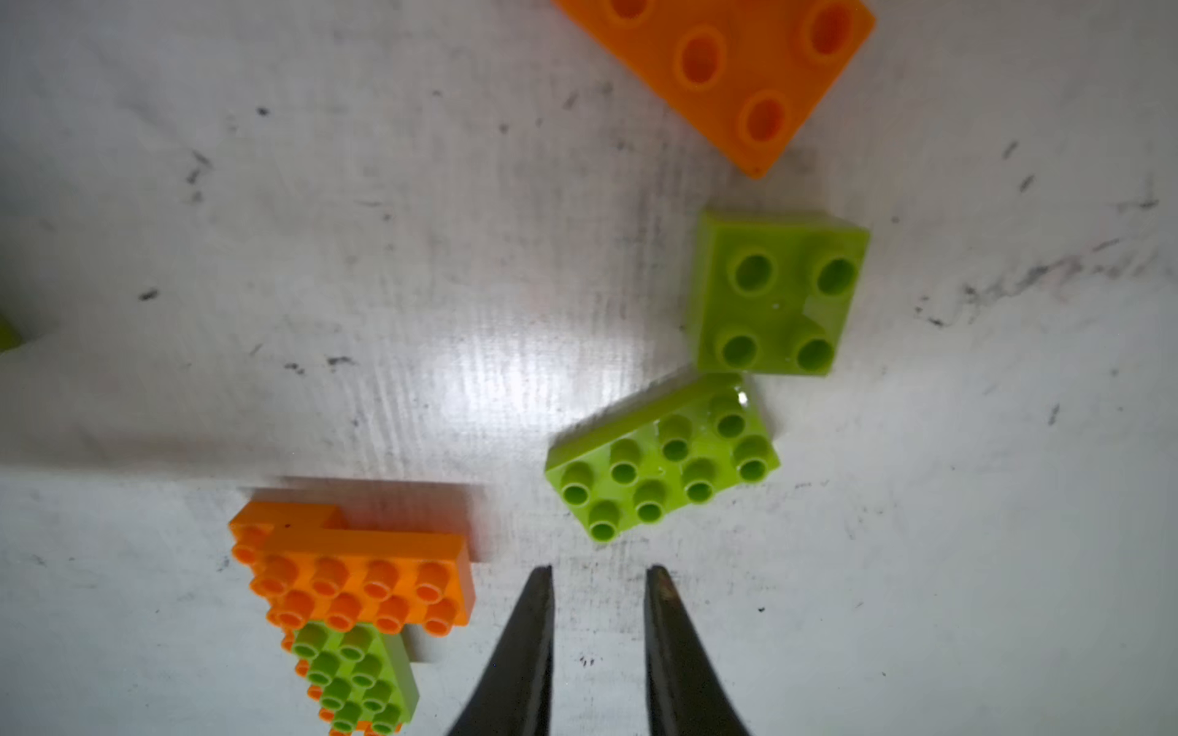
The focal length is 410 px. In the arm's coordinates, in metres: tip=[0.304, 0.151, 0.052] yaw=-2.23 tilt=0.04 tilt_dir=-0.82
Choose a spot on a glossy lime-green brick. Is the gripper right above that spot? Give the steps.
Glossy lime-green brick: at (685, 448)
Going straight down, the gripper lands at: (594, 485)
Error right in the image ≈ 0.027 m
Error up in the image ≈ 0.014 m
Image right, in the arm's axes = (cos(yaw), sin(yaw)) = (cos(-2.23), sin(-2.23)) = (-0.612, -0.790)
Image up, in the arm's axes = (-sin(yaw), cos(yaw)) = (0.790, -0.612)
Move = error right × image right + error up × image up = 0.027 × (-0.612, -0.790) + 0.014 × (0.790, -0.612) = (-0.005, -0.030) m
Target = tip + move = (0.304, 0.151) + (-0.005, -0.030) = (0.299, 0.121) m
Distance to move = √((-0.005)² + (-0.030)²) = 0.030 m
Lined up (within 0.02 m)? 0.030 ≥ 0.02, so no
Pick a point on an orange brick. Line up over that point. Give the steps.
Orange brick: at (341, 576)
Going straight down, the gripper lands at: (594, 485)
Error right in the image ≈ -0.081 m
Error up in the image ≈ -0.028 m
Image right, in the arm's axes = (cos(yaw), sin(yaw)) = (cos(-2.23), sin(-2.23)) = (-0.612, -0.790)
Image up, in the arm's axes = (-sin(yaw), cos(yaw)) = (0.790, -0.612)
Move = error right × image right + error up × image up = -0.081 × (-0.612, -0.790) + (-0.028) × (0.790, -0.612) = (0.027, 0.081) m
Target = tip + move = (0.304, 0.151) + (0.027, 0.081) = (0.331, 0.232) m
Distance to move = √(0.027² + 0.081²) = 0.085 m
Lined up to begin with (within 0.02 m)? 0.085 ≥ 0.02, so no
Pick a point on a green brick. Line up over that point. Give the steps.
Green brick: at (358, 663)
Going straight down, the gripper lands at: (594, 485)
Error right in the image ≈ -0.087 m
Error up in the image ≈ -0.074 m
Image right, in the arm's axes = (cos(yaw), sin(yaw)) = (cos(-2.23), sin(-2.23)) = (-0.612, -0.790)
Image up, in the arm's axes = (-sin(yaw), cos(yaw)) = (0.790, -0.612)
Move = error right × image right + error up × image up = -0.087 × (-0.612, -0.790) + (-0.074) × (0.790, -0.612) = (-0.005, 0.114) m
Target = tip + move = (0.304, 0.151) + (-0.005, 0.114) = (0.299, 0.265) m
Distance to move = √((-0.005)² + 0.114²) = 0.114 m
Lined up to begin with (within 0.02 m)? 0.114 ≥ 0.02, so no
